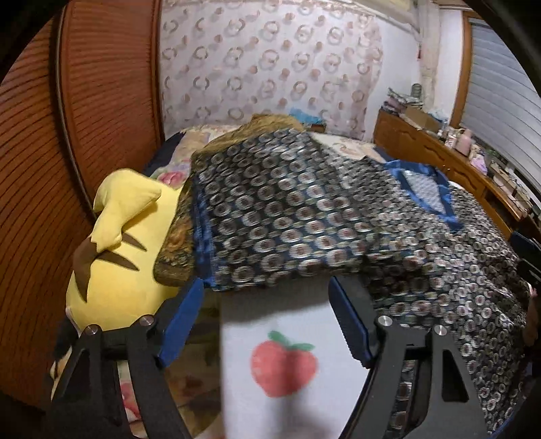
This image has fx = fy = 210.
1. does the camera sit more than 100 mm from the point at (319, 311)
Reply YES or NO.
YES
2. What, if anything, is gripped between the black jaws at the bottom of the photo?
Nothing is gripped between the jaws, which are spread open.
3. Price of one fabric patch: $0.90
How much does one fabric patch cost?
$0.90
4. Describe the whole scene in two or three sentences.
A cluttered room has a large heap of dark cloth with a ring pattern in the middle, beside a soft yellow object on the left. Below the cloth is a white surface with a red fruit design and a green leaf. Brown slatted wood panels stand on the left, and a wooden ledge with assorted items runs beneath a window with blinds on the right.
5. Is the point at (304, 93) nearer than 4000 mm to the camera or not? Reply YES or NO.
YES
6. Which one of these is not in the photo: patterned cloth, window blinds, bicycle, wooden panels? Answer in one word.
Bicycle
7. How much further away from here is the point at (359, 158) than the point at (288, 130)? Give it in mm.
844 mm
